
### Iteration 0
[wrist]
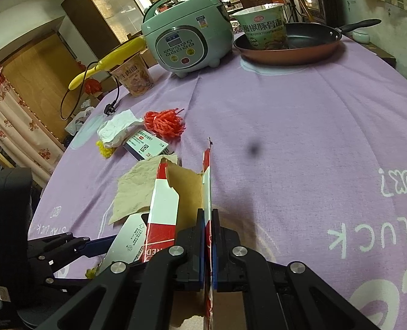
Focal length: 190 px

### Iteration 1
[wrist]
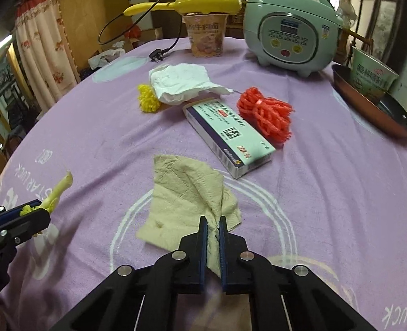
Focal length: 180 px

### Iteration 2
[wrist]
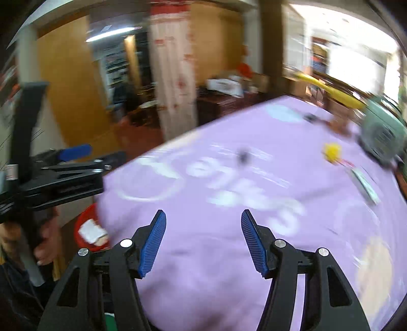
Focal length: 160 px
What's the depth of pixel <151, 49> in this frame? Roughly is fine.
Around 122 cm.
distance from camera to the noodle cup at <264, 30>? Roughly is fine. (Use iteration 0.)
Around 27 cm.
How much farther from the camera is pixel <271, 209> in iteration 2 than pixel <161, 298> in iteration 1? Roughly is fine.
20 cm.
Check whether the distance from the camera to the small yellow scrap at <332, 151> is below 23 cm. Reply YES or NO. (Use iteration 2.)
NO.
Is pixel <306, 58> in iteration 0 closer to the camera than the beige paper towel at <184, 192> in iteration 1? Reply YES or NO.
NO.
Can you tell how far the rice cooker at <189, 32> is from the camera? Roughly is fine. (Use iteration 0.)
Around 31 cm.
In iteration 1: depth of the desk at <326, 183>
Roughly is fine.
Around 14 cm.
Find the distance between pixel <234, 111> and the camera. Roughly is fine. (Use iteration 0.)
Around 26 cm.
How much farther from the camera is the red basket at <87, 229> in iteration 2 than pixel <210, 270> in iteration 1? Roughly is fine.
35 cm.
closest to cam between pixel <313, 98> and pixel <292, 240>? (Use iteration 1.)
Pixel <292, 240>.
